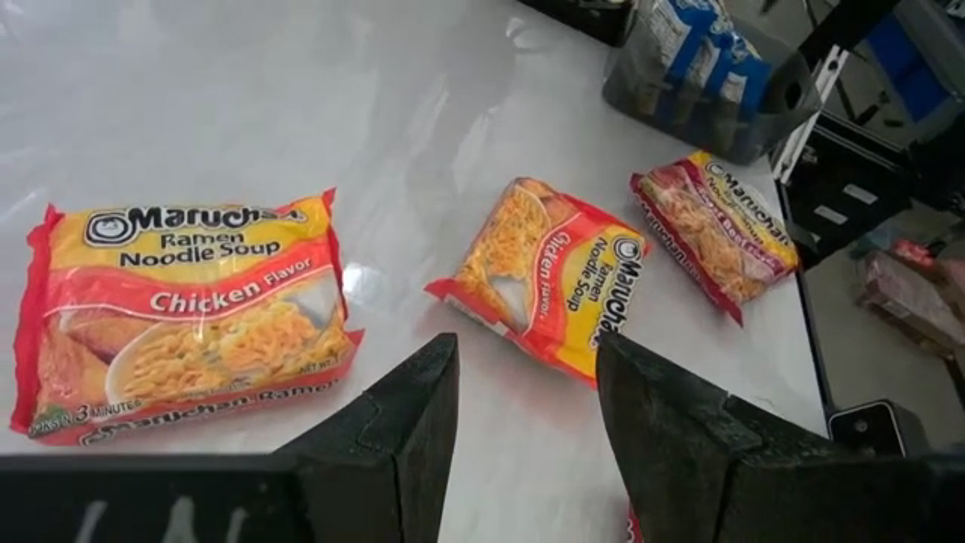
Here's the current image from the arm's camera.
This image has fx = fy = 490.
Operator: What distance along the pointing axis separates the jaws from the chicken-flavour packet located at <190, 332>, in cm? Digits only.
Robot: 9.4
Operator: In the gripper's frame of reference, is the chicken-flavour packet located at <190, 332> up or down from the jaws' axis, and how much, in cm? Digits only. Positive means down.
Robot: 4.0
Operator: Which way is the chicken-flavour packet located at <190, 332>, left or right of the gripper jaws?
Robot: left
